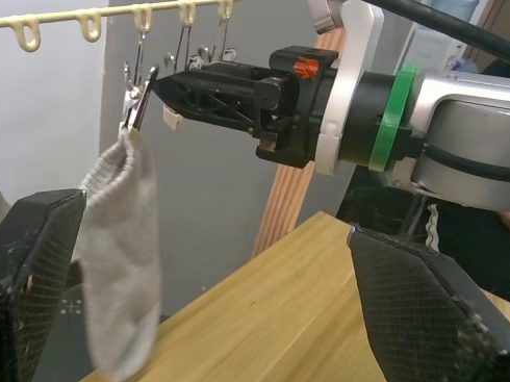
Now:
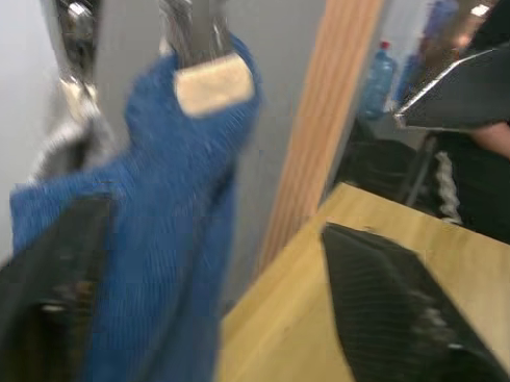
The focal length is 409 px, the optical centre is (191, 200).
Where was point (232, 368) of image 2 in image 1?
[207, 326]
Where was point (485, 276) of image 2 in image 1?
hidden
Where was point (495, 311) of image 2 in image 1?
hidden
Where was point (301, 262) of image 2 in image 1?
[273, 264]
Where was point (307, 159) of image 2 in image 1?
[288, 187]
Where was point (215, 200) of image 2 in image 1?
moved
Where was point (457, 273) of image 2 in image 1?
hidden
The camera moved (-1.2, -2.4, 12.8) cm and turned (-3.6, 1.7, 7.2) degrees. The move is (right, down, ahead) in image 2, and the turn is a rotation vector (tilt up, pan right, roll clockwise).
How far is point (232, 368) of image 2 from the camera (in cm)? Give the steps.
Same point in image 1: (207, 326)
Lens distortion: small
With the camera's turn undone = (207, 326) rotated by (3.6, -1.7, -7.2) degrees = (209, 296)
Parallax in y = 296 - 368 = -72 px
Pixels from centre = 296 - 200 = 96 px
Depth = (focal length * move down - pixels from centre * move ahead) / parallax = (409 * (-2.4) - 96 * 12.8) / (-72) = (-981.6 - 1228.8) / (-72) = -2210.4 / (-72) = 30.7 cm
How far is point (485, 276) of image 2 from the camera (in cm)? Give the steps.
Same point in image 1: hidden, so can't triangulate
Depth by eye: about 36.6 cm
